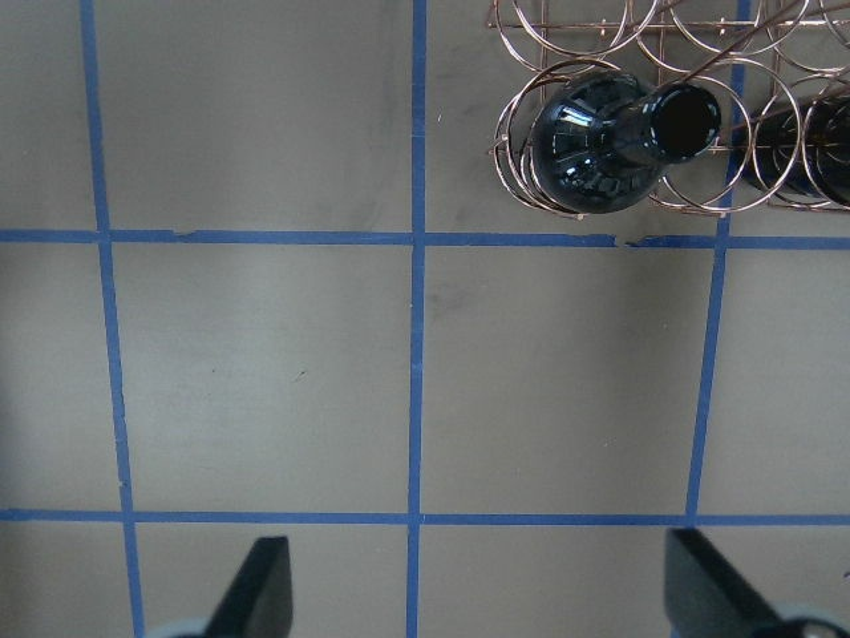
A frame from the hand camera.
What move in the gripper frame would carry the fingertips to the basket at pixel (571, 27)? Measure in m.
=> 0.092 right; 0.243 up; 0.309 forward
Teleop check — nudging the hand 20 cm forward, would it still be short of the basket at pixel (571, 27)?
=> yes
